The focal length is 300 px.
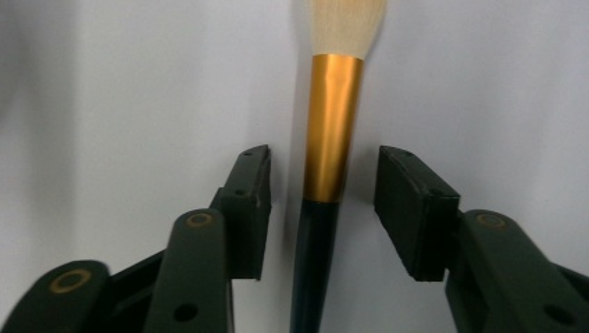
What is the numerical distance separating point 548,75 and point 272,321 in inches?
5.14

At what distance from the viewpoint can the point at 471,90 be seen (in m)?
0.101

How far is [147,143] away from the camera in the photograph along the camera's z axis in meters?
0.108

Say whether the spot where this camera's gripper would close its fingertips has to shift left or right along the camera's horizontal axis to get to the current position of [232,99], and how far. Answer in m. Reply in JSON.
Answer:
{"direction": "left", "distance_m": 0.031}

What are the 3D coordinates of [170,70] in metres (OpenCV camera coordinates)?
(-0.043, -0.033, 0.104)

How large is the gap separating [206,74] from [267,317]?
0.093m

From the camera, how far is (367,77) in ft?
0.334

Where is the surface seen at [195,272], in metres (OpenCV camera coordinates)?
(-0.017, 0.018, 0.051)

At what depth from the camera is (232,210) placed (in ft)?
0.220

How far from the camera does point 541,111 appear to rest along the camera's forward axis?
102 mm

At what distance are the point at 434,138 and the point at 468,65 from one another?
0.026 m

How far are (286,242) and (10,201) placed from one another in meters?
0.105

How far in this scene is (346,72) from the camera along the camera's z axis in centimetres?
9.1

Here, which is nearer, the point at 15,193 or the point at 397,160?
the point at 397,160

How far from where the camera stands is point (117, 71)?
0.342ft

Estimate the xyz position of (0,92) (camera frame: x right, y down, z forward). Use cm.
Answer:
(-10.4, -2.6, 10.7)

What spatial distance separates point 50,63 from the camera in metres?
0.105

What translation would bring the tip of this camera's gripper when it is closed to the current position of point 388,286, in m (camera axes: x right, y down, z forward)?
(0.025, 0.043, 0.001)

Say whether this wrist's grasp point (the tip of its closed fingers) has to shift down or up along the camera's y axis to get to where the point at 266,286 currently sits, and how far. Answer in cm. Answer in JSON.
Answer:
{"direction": "down", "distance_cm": 4.4}

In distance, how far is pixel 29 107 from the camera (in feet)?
0.351

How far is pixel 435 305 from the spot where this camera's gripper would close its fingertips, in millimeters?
67

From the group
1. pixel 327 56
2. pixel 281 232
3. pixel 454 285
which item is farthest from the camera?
pixel 281 232

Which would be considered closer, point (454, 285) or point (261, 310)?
point (454, 285)

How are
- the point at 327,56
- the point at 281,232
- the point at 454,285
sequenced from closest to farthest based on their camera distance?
1. the point at 454,285
2. the point at 327,56
3. the point at 281,232

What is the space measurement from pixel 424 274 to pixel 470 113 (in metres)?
0.060
